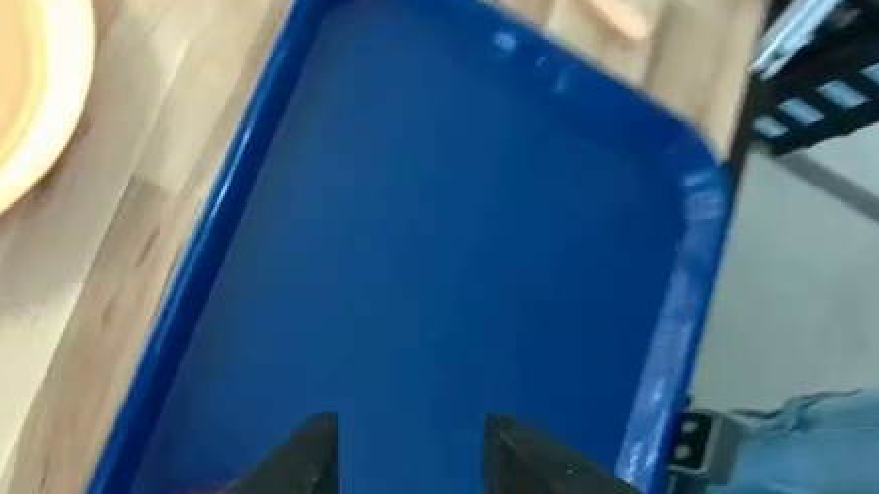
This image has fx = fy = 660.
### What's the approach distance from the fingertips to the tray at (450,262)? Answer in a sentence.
The approach depth from the fingertips to the tray at (450,262) is about 344 mm.

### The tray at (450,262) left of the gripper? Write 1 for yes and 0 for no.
0

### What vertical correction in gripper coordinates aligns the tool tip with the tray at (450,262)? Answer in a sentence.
In gripper coordinates, the vertical correction needed to align with the tray at (450,262) is 55 mm down.

